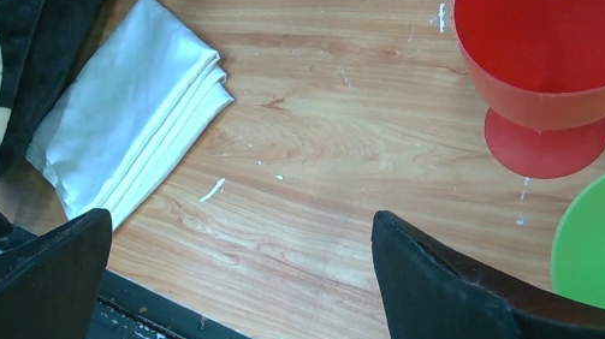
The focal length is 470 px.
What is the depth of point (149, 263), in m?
0.462
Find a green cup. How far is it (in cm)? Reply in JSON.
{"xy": [601, 237], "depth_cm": 19.3}
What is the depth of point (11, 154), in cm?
50.4
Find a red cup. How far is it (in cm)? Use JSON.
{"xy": [550, 7], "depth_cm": 23.3}
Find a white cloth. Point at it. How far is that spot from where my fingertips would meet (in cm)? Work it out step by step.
Where the fingertips would meet: pixel (239, 223), depth ≈ 14.9 cm
White cloth: pixel (149, 91), depth ≈ 49.8 cm
Forward = object depth - fingertip depth = 49.8 - 14.9 = 34.9 cm
Right of the fingertips ≈ -11.1 cm
Down from the fingertips ≈ -9.4 cm
Total distance = √(forward² + right² + down²) = √(34.9² + (-11.1)² + (-9.4)²) = 37.8 cm
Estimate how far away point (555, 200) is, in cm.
30.6
